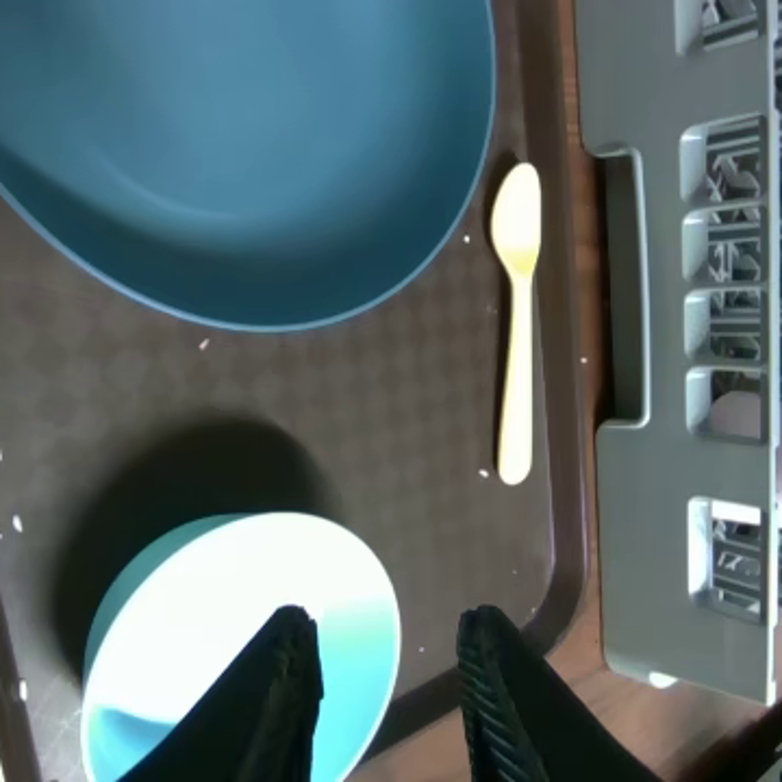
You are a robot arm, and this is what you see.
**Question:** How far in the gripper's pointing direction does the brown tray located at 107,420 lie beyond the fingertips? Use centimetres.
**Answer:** Around 15.1 cm to go.

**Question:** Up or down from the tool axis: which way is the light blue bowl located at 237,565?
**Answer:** Go down.

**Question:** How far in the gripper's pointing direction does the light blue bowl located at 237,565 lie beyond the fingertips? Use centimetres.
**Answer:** Around 14.4 cm to go.

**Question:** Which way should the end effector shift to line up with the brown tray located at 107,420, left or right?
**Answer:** That's left.

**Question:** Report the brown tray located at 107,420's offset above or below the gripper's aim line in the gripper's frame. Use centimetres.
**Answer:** You'd move 4.8 cm down.

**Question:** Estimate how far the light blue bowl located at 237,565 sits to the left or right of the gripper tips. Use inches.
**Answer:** Just about 2.2 in left.

